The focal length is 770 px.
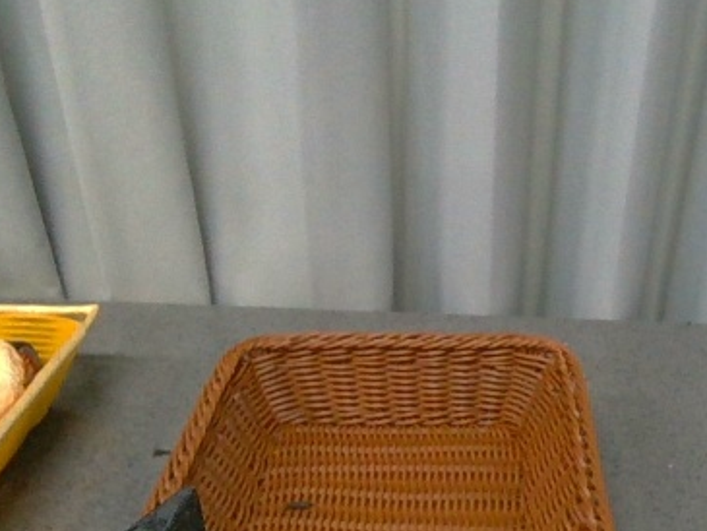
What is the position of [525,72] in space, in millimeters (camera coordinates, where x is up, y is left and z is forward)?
(158, -143, 639)

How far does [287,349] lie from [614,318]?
0.329m

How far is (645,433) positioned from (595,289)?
18.8cm

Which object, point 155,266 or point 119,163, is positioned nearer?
point 119,163

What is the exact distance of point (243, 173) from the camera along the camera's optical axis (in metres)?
0.699

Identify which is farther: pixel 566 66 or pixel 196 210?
pixel 196 210

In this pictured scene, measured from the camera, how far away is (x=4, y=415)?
53.4cm

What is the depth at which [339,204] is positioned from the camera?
68.4 cm

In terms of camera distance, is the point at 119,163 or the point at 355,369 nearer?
the point at 355,369

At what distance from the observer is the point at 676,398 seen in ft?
1.896

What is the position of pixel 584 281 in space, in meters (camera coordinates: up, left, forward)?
(-0.015, -0.215, 0.705)

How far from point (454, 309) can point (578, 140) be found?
0.636 ft

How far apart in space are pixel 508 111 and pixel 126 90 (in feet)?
1.006

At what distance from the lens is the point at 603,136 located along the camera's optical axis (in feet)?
2.103

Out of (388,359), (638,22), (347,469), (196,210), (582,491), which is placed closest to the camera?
(582,491)

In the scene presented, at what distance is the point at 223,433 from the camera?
497 millimetres

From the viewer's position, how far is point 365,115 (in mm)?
652

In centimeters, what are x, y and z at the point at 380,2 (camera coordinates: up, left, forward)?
(20.3, -2.3, 62.0)

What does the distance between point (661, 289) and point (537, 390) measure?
269mm

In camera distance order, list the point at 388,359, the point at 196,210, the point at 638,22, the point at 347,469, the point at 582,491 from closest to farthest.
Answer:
1. the point at 582,491
2. the point at 347,469
3. the point at 388,359
4. the point at 638,22
5. the point at 196,210

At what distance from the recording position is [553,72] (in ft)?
2.130

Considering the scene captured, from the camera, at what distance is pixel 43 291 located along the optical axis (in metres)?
0.781

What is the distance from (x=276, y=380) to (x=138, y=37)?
0.961 feet
